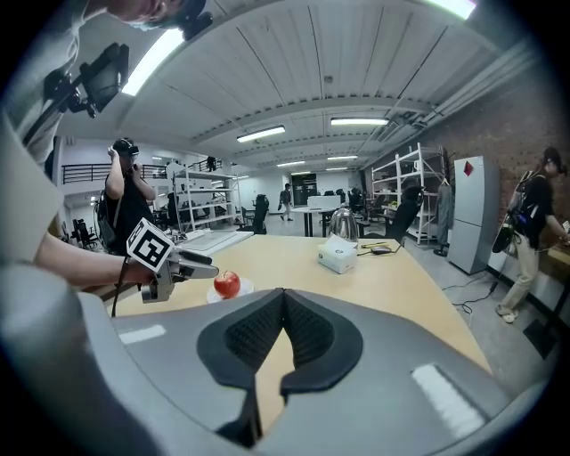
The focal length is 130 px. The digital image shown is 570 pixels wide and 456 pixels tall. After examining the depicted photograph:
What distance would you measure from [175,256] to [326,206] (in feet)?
8.350

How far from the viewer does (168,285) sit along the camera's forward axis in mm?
204

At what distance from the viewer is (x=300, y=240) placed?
2.861 ft

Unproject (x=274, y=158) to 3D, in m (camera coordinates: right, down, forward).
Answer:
(-0.413, -2.417, 4.725)

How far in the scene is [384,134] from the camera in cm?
272.8

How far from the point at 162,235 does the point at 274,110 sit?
3001 mm

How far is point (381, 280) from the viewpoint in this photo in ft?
1.241

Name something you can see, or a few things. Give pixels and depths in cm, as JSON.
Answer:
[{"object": "apple", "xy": [227, 284], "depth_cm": 34.1}]

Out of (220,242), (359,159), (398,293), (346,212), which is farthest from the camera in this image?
(359,159)

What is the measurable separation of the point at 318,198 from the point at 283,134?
2313 millimetres

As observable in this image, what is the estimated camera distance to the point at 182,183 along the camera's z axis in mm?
2826

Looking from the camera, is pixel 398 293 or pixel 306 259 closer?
pixel 398 293

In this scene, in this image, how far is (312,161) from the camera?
4.731 meters

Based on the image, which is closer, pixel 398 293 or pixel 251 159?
pixel 398 293

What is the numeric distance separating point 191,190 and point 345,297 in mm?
3365

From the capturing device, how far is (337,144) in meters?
4.201

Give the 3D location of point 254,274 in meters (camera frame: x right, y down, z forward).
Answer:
(-0.124, 0.205, 0.503)

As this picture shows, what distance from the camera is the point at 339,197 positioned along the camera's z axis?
2392 mm
